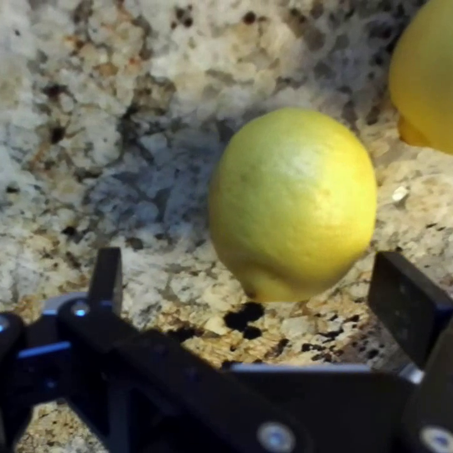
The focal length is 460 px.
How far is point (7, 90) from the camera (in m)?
0.17
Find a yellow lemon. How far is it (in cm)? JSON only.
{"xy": [292, 184], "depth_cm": 13.9}
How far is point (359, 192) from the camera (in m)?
0.14
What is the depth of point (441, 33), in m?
0.14
